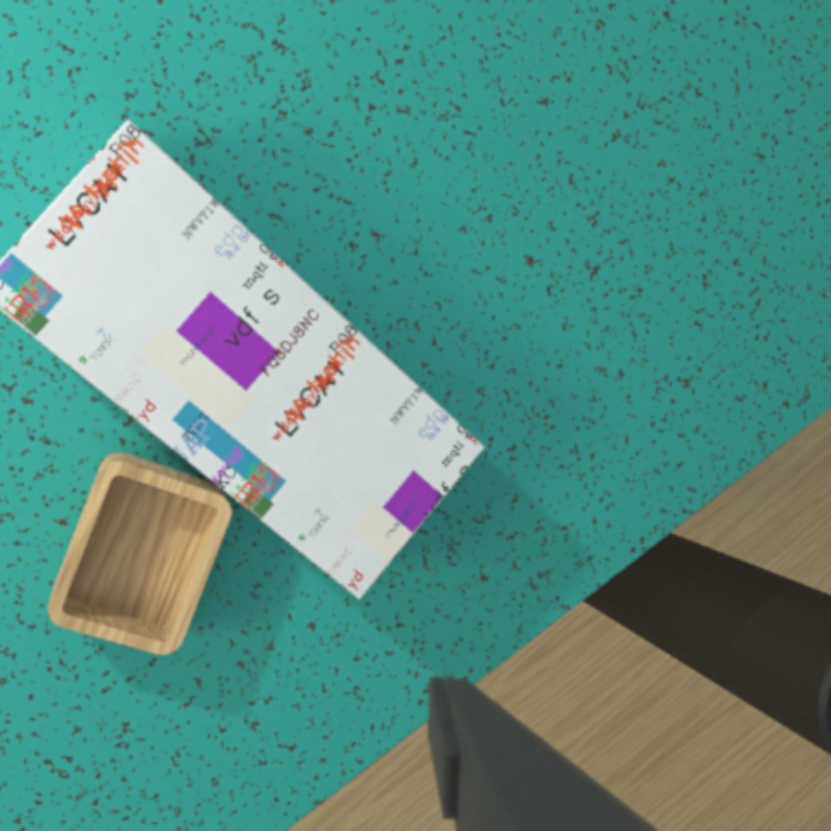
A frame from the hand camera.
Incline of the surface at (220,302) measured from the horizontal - 0 deg
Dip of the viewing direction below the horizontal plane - 70 deg
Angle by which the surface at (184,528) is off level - 0 deg
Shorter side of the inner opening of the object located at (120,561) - 4.9 centimeters
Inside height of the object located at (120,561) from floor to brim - 2.2 centimeters
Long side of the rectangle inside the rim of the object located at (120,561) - 6.5 centimeters
